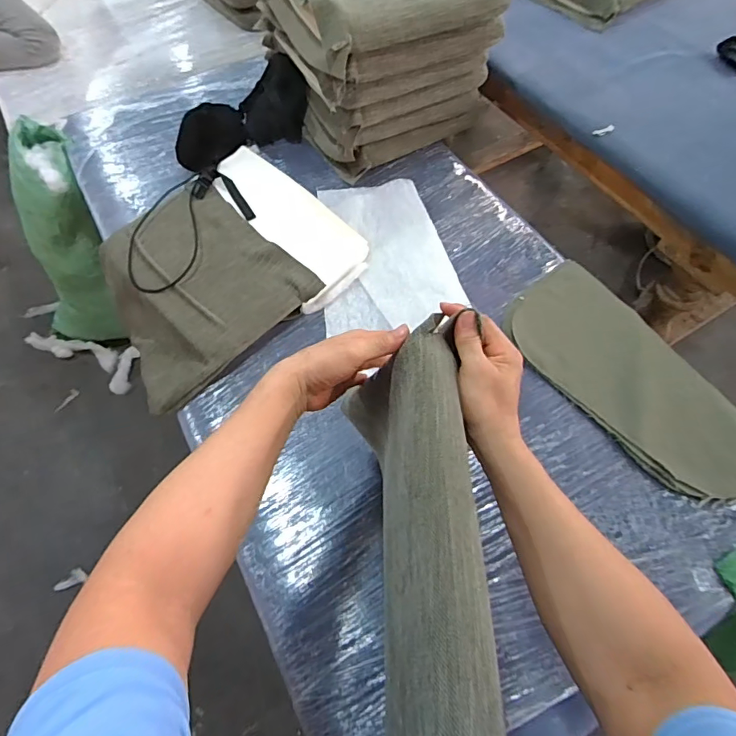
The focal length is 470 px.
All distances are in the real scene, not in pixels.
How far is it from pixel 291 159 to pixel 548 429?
36.51 inches

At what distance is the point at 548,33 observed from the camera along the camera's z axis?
4.272 ft

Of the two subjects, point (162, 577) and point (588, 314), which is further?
point (588, 314)

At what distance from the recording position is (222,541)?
39.4 centimetres

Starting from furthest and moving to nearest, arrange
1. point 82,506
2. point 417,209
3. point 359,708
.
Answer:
point 82,506
point 417,209
point 359,708

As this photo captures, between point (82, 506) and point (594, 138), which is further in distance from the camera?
point (82, 506)

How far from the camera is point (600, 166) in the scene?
3.668ft

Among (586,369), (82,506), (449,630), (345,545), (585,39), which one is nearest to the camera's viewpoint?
(449,630)

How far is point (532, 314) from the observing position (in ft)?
3.164

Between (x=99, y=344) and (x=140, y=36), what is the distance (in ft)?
3.555

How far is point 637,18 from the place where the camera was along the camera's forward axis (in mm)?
1286

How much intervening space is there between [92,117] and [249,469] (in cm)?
141.6

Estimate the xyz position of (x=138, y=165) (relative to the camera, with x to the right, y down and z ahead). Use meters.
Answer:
(-0.619, -0.548, 1.223)

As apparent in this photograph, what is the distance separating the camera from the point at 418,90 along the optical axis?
1.075 m

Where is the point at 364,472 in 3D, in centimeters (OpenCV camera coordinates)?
(-0.6, 18.0, 83.4)

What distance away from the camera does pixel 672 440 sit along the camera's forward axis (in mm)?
853

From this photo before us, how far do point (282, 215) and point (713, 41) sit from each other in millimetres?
1231

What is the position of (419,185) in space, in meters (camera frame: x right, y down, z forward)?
(0.132, -0.473, 1.191)

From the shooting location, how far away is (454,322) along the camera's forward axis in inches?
18.88

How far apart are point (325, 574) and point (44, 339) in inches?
58.95

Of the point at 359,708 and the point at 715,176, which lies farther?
the point at 715,176

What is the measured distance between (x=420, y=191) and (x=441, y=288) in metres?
0.363

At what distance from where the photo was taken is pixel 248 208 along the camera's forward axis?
40.44 inches
